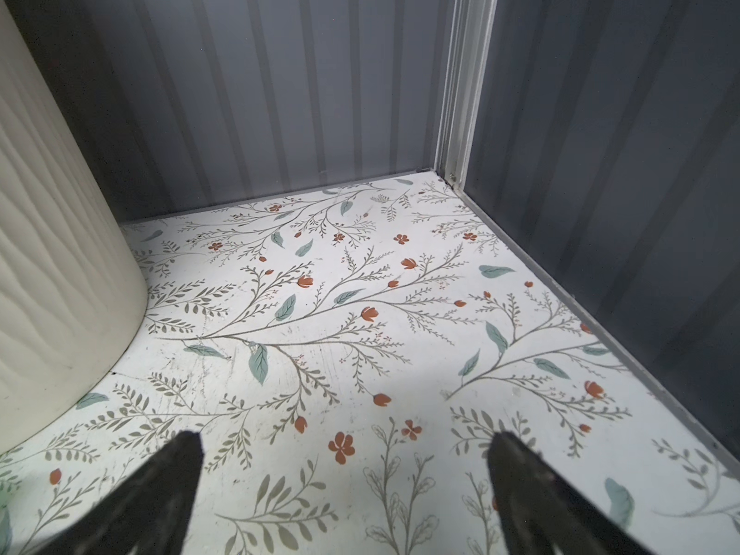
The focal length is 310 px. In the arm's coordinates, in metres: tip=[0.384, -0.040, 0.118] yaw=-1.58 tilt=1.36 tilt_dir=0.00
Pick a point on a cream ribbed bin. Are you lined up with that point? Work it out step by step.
Cream ribbed bin: pixel (15, 241)
Where the gripper would land if lowered vertically: (355, 546)
Offset right in the image ≈ -0.183 m
Offset up in the image ≈ 0.106 m
Image right, in the arm's axes = (cos(yaw), sin(yaw)) = (cos(-1.58), sin(-1.58)) = (-0.009, -1.000)
Image up, in the arm's axes = (-sin(yaw), cos(yaw)) = (1.000, -0.009)
Move = offset right × image right + offset up × image up = -0.183 × (-0.009, -1.000) + 0.106 × (1.000, -0.009) = (0.108, 0.182) m
Target = tip + move = (0.384, -0.040) + (0.108, 0.182) = (0.492, 0.142) m
Distance to move = √(0.108² + 0.182²) = 0.212 m
Lined up (within 0.02 m)? 0.212 ≥ 0.02, so no
